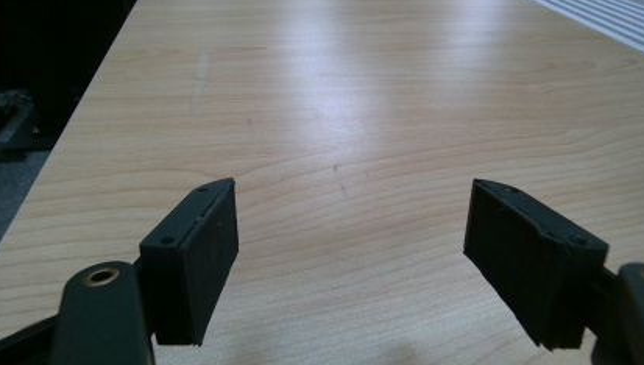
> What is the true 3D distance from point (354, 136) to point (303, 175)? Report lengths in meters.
~0.047 metres
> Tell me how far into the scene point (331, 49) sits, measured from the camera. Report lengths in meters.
0.296 metres.
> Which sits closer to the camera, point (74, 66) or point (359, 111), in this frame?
Pretty sure it's point (359, 111).
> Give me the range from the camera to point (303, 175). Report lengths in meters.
Looks like 0.179 metres.
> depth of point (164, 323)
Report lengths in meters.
It's roughly 0.070 metres from the lens.
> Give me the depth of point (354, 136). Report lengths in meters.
I'd estimate 0.206 metres.
